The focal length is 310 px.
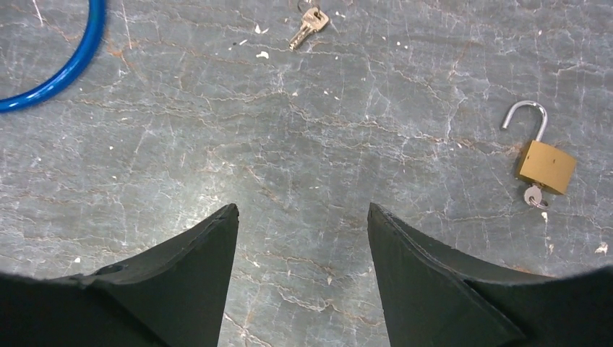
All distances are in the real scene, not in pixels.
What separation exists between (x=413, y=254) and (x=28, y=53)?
14.51 inches

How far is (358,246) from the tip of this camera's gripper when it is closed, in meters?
0.115

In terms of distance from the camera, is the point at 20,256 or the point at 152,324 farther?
the point at 20,256

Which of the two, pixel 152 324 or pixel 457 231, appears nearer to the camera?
pixel 152 324

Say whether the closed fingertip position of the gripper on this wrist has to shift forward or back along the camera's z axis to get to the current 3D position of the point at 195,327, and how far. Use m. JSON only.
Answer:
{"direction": "back", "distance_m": 0.057}

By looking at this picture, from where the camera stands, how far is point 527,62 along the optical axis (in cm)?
26.3

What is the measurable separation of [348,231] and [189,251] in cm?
17.6

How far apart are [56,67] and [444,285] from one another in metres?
0.354

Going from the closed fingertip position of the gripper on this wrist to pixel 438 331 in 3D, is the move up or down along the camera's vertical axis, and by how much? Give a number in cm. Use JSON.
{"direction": "down", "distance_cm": 1.9}

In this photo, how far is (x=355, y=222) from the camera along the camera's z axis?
251mm

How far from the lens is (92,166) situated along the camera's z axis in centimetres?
26.6

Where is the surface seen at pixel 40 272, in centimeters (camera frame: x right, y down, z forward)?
(-21.8, 8.0, 25.5)

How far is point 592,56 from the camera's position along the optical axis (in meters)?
0.262

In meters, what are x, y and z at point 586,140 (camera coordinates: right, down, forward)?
(0.230, -0.028, 0.252)

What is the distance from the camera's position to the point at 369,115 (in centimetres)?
26.2

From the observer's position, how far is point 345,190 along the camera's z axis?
25.4 centimetres

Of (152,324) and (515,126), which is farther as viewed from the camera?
(515,126)

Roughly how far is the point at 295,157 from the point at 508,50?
20.5 cm

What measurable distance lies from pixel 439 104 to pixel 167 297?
0.254m

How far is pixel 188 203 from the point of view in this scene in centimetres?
25.8

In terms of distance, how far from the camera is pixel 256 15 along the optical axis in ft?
0.915

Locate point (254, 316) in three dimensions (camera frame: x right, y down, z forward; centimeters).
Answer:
(-3.9, 11.1, 24.3)

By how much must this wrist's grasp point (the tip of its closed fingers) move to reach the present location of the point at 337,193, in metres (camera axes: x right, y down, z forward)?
(0.027, -0.002, 0.105)

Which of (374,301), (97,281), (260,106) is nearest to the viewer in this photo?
(97,281)

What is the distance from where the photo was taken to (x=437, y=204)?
250mm

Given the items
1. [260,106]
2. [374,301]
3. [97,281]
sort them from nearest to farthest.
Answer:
[97,281]
[374,301]
[260,106]

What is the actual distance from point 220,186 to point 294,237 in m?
0.074
